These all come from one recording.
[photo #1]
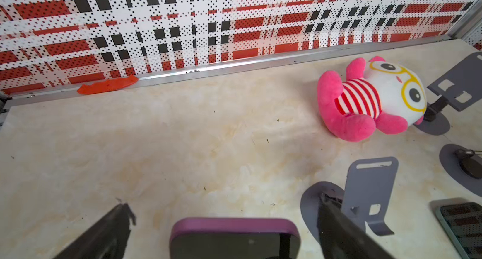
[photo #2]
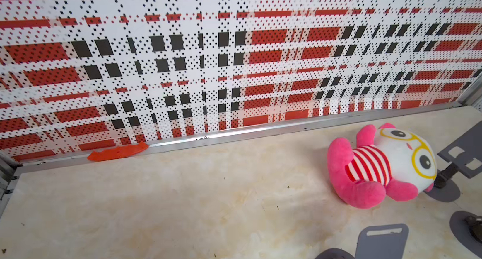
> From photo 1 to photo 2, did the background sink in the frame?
Yes.
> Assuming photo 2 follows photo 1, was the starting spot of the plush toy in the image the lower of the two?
No.
